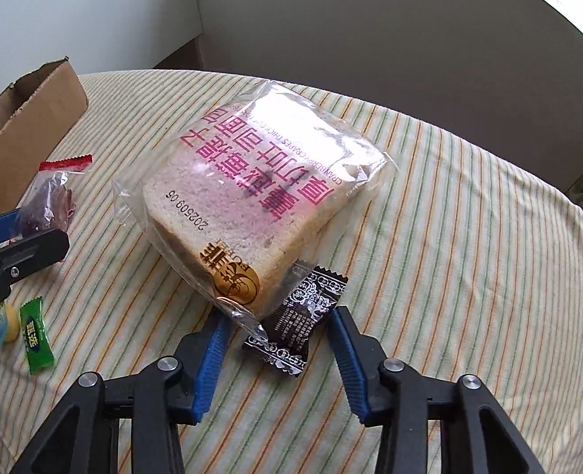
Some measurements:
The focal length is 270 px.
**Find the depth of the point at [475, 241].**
139 mm

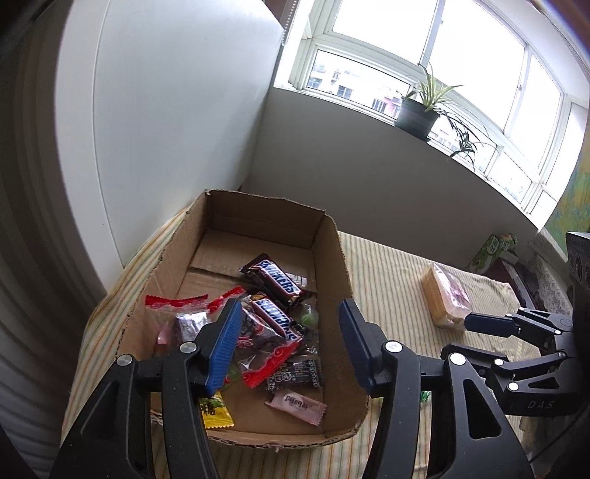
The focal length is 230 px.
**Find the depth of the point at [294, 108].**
604 mm

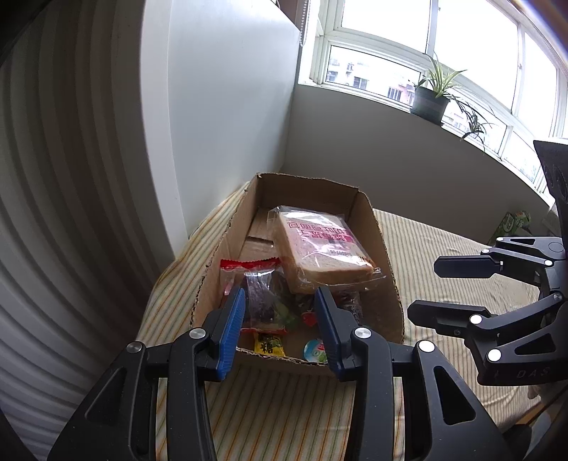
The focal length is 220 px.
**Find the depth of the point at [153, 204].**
179 mm

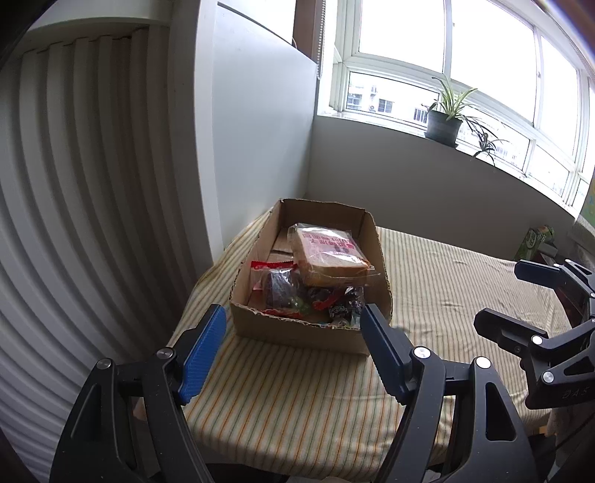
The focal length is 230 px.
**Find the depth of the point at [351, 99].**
1255 mm

